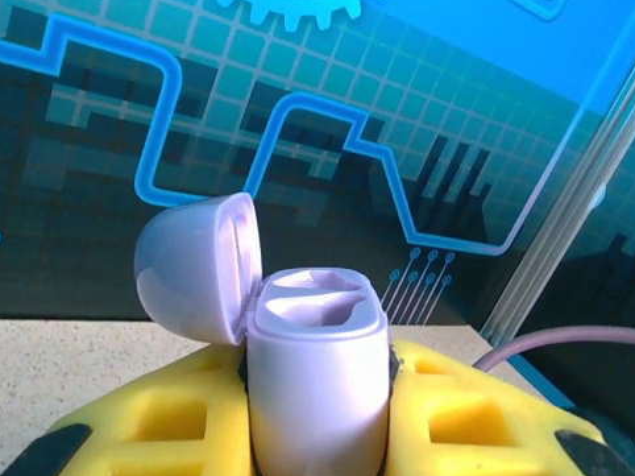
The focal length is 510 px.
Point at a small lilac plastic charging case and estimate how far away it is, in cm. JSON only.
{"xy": [327, 336], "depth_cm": 6.4}
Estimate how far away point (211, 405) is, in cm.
6.7
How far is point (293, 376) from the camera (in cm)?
6.4
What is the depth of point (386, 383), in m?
0.07
